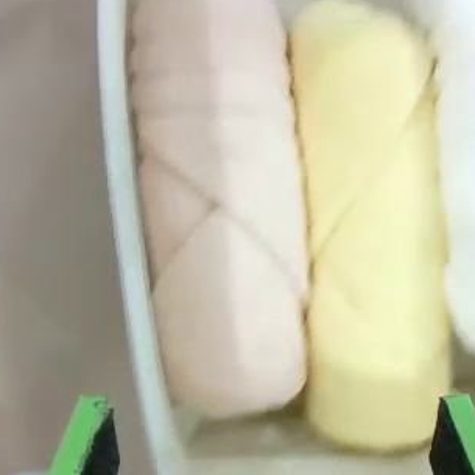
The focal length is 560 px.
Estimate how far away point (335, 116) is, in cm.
25.1
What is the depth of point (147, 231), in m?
0.25
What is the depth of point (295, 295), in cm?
26.1
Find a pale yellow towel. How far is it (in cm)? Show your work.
Pixel: (363, 67)
Endpoints: (310, 227), (442, 221)
Apparent size = √((442 - 310)² + (227 - 221)²) = 132 px
True size ≈ 6.3 cm
Depth = focal length × true size / apparent size = 560 × 6.3 / 132 = 26.7 cm
